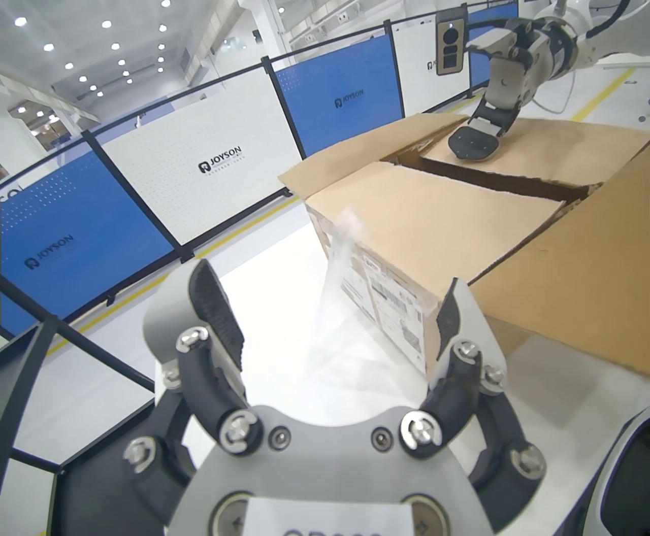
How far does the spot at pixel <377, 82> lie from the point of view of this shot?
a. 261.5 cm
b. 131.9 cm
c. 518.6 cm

a

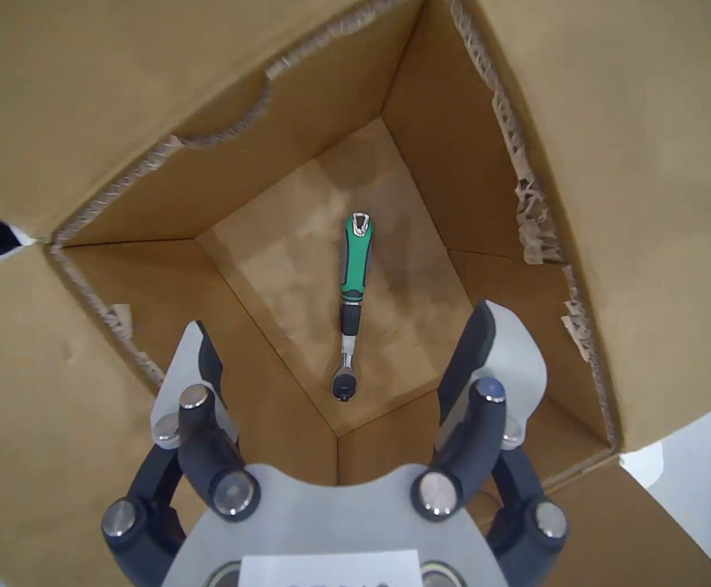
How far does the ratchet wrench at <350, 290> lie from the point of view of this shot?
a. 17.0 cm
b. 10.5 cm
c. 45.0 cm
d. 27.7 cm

d

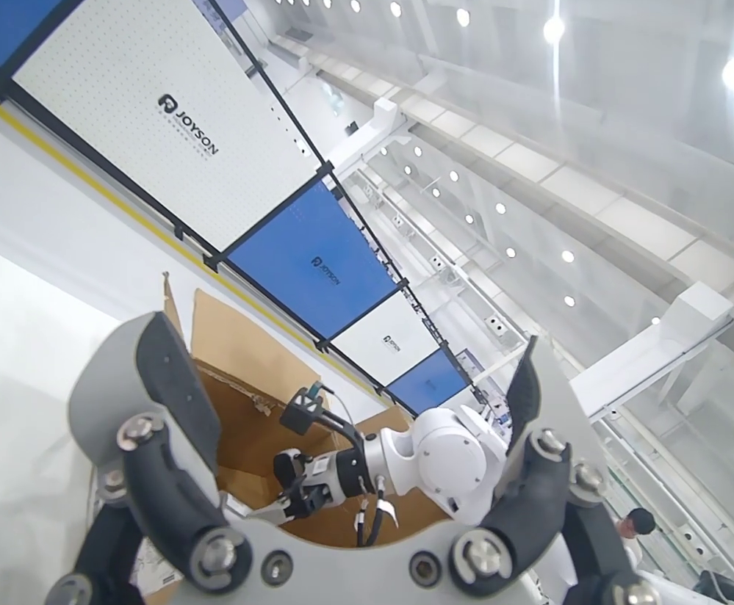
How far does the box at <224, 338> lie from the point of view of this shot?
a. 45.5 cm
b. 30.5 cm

a

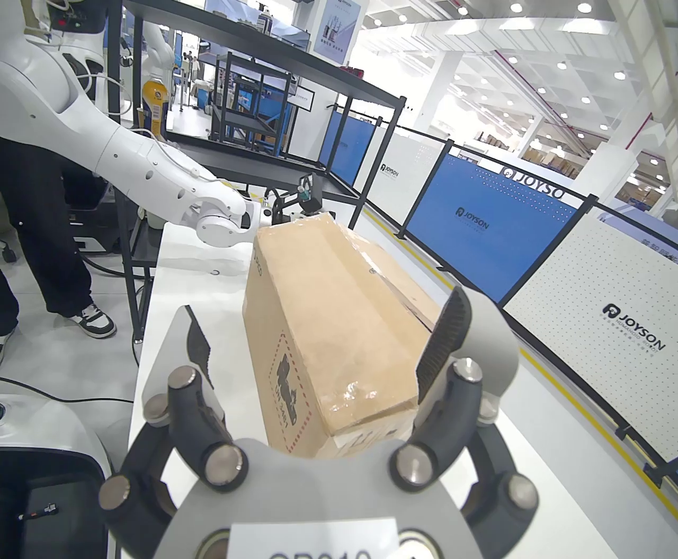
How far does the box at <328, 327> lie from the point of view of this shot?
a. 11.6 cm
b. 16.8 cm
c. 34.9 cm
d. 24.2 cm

d

